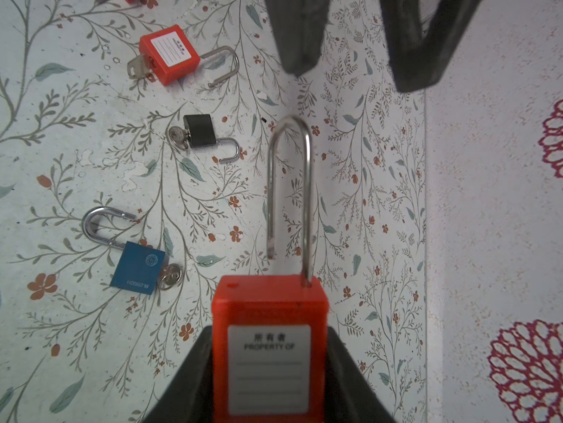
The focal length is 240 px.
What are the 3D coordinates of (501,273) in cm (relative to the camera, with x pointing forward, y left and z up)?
(45.8, -40.1, -10.5)

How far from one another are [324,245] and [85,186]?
289mm

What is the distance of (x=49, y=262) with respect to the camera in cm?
18.2

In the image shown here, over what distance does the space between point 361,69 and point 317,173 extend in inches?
9.27

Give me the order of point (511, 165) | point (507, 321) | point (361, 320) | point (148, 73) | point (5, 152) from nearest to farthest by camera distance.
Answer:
point (5, 152), point (148, 73), point (361, 320), point (507, 321), point (511, 165)

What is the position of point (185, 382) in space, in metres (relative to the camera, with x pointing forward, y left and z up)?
(0.066, 0.027, -0.044)

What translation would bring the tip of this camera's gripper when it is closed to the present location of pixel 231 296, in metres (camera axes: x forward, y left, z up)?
(-0.019, 0.011, 0.022)

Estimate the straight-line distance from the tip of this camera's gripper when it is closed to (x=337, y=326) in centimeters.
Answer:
29.3

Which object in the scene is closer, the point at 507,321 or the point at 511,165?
the point at 507,321

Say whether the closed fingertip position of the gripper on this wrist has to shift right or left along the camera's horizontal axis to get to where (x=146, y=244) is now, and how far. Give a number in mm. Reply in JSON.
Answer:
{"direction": "left", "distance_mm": 124}

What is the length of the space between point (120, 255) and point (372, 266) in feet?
1.191

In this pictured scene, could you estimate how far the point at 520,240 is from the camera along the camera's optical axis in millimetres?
444

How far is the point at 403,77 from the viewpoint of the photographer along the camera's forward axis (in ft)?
0.293

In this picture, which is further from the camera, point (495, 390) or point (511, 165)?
point (511, 165)

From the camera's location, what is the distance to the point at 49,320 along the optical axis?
0.179m

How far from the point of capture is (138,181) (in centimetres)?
22.2

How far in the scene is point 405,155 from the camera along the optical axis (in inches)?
19.93

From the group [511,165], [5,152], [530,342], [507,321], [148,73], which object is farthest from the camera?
[511,165]

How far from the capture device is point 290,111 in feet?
1.114

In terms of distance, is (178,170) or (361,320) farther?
(361,320)

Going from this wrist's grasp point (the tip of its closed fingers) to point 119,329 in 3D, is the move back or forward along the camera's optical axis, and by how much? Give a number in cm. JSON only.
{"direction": "forward", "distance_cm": 10.9}

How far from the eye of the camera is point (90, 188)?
201 mm

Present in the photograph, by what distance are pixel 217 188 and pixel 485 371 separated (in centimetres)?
55.5

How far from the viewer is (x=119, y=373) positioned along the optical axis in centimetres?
20.3

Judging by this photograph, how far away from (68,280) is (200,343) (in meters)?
0.182

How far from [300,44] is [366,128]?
0.415 meters

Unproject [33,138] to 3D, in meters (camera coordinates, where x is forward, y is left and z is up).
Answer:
(0.181, 0.203, 0.056)
